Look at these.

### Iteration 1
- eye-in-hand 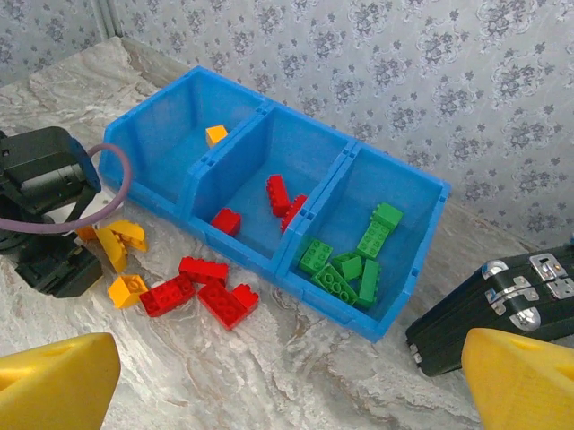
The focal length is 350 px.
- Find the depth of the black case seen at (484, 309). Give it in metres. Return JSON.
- {"value_m": 0.318}

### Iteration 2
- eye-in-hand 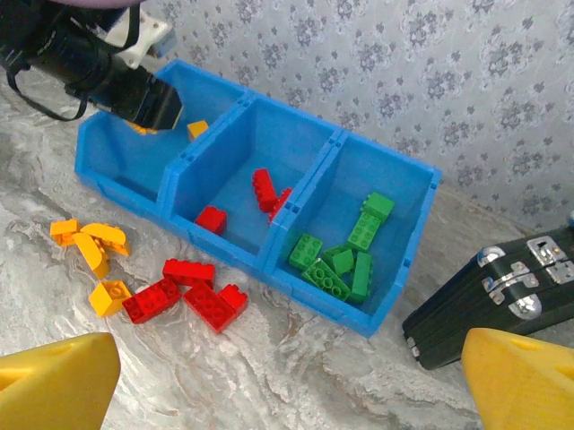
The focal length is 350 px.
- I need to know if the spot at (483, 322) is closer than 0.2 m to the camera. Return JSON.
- {"value": false}

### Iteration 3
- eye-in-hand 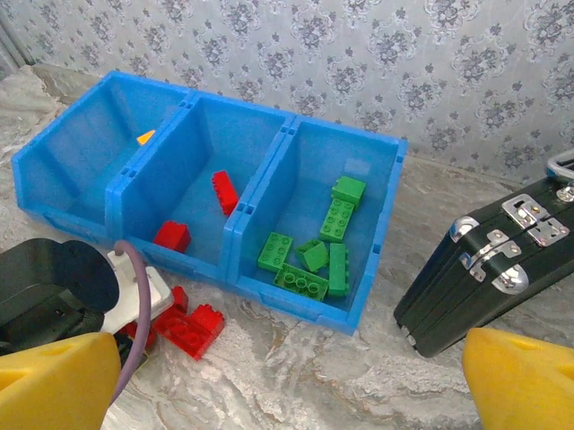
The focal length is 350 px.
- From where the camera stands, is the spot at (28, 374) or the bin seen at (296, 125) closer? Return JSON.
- {"value": "spot at (28, 374)"}
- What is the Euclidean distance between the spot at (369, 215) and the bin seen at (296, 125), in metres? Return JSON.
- {"value_m": 0.164}
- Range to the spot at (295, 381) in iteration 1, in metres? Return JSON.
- {"value_m": 0.428}
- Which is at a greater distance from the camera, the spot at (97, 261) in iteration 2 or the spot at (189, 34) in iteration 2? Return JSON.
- {"value": "spot at (189, 34) in iteration 2"}
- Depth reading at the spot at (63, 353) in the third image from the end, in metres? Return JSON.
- {"value_m": 0.077}
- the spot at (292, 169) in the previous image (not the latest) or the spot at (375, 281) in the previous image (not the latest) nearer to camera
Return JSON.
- {"value": "spot at (375, 281) in the previous image (not the latest)"}
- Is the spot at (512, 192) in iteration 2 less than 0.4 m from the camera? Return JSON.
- {"value": false}
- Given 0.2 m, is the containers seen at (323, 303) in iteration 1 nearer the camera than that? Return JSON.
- {"value": false}
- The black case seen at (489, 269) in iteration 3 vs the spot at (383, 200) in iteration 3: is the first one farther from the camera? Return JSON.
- {"value": false}
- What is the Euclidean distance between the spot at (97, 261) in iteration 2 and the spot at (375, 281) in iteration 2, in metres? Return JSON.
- {"value_m": 0.360}
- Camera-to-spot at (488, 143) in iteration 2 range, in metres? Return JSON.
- {"value_m": 0.551}
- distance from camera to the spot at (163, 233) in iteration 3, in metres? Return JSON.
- {"value_m": 0.457}
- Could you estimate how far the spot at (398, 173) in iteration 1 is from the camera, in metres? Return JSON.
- {"value_m": 0.524}
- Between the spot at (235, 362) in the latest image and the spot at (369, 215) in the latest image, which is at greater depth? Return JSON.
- {"value": "spot at (369, 215) in the latest image"}
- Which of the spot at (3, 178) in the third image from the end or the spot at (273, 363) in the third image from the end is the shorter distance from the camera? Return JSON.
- {"value": "spot at (3, 178) in the third image from the end"}
